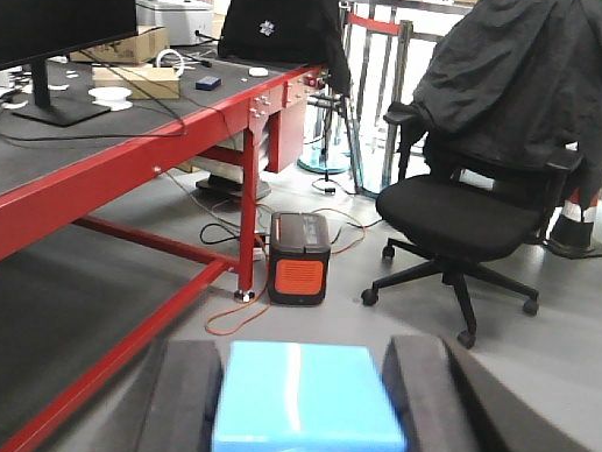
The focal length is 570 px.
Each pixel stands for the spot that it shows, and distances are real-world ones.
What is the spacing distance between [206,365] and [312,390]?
1.9 cm

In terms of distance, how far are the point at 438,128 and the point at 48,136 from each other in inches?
52.09

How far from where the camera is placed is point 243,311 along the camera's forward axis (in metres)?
2.047

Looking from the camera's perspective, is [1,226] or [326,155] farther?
[326,155]

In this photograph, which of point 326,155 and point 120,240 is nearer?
point 120,240

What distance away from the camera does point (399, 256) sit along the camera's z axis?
248.8cm

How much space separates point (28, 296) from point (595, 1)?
7.020 ft

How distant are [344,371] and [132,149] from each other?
125.8 cm

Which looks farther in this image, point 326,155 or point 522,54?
point 326,155

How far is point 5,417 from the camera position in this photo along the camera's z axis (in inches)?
60.60

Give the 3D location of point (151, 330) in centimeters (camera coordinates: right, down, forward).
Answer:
(-44.8, 31.4, 174.6)

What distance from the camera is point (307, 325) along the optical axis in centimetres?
200.2

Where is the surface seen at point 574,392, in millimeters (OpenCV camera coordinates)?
(837, 509, 1800)

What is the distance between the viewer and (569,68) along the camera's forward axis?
1919 mm

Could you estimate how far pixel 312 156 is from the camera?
3356mm

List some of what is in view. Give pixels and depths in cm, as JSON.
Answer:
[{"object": "light blue block", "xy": [306, 419], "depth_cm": 8.6}, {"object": "monitor", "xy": [34, 23], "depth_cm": 131.0}]

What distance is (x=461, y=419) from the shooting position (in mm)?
88

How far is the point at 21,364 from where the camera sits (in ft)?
5.658
